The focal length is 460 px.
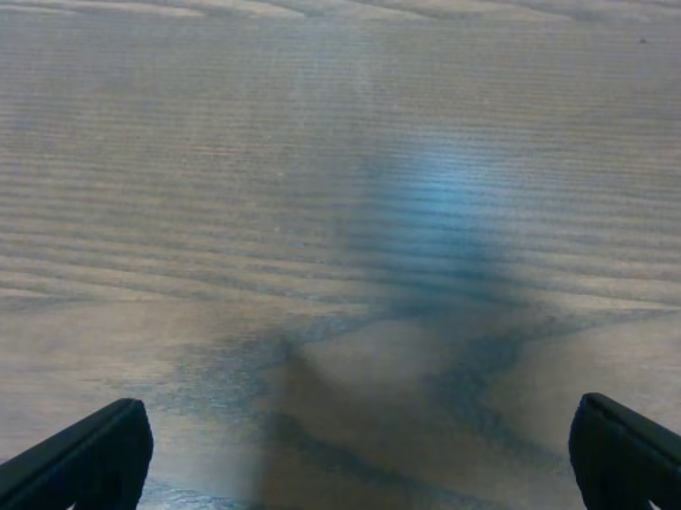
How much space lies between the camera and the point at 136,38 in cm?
27.4

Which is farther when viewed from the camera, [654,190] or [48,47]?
[48,47]

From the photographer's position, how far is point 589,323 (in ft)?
0.619

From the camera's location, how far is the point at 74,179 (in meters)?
0.230

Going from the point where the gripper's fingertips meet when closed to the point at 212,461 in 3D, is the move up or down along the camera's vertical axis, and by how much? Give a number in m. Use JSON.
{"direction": "down", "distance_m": 0.043}

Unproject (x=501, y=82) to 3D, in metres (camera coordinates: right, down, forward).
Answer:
(0.088, -0.094, 0.249)

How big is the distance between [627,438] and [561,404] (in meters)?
0.111

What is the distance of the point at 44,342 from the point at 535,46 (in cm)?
29.1

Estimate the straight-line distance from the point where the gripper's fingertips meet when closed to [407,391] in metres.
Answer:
0.090

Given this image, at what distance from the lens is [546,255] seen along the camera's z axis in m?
0.203

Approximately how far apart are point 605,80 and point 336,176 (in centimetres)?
16.0

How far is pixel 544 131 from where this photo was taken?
233mm

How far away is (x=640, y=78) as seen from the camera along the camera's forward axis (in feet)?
0.811

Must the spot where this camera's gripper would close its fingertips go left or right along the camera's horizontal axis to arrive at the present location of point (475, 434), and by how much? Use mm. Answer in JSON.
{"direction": "right", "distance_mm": 50}

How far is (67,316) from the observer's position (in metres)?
0.199

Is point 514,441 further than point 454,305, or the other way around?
point 454,305

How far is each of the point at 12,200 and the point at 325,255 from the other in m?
0.156

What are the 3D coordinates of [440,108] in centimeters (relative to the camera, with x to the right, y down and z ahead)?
(5.3, -7.8, 24.2)

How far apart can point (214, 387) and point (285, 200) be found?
0.295 feet

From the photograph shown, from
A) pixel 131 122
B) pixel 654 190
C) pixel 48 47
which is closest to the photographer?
pixel 654 190

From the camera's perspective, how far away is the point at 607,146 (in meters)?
0.228

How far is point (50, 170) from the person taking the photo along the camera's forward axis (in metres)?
0.233

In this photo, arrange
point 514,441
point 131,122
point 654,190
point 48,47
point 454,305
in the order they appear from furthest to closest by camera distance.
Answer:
point 48,47 > point 131,122 > point 654,190 > point 454,305 > point 514,441

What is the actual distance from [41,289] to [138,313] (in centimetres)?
4.7

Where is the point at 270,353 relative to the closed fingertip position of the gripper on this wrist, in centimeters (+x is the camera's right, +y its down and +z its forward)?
(-3.0, 0.6, 9.3)

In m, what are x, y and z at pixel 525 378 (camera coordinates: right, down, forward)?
(0.073, 0.049, 0.180)
